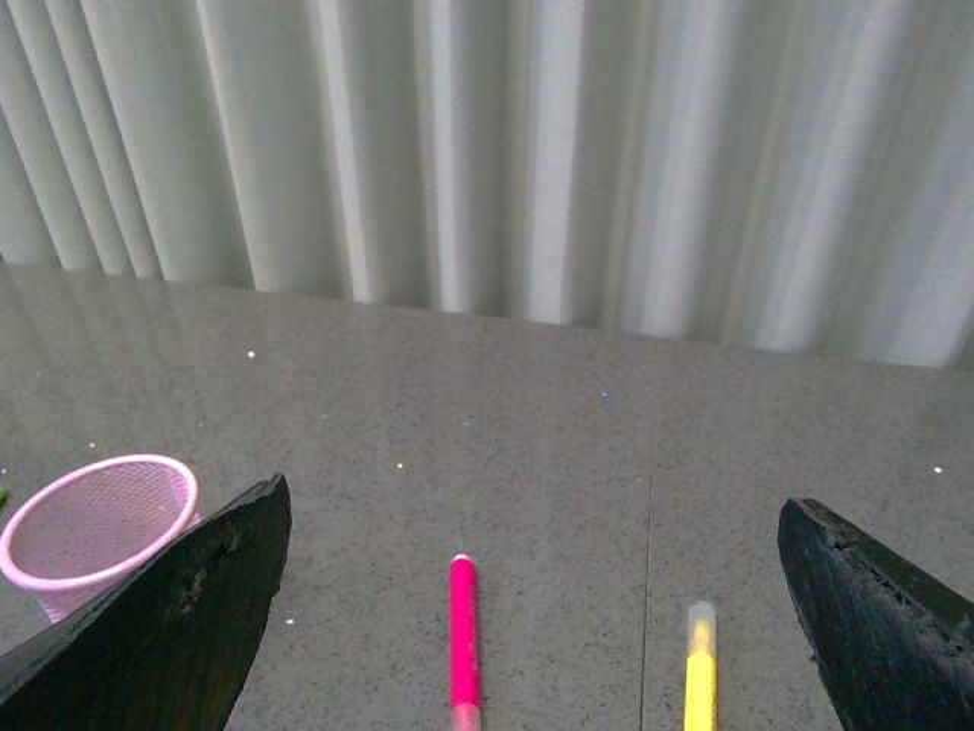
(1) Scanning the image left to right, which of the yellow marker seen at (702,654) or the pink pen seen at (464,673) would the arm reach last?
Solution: the yellow marker
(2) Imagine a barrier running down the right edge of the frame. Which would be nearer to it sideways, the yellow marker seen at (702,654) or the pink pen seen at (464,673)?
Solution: the yellow marker
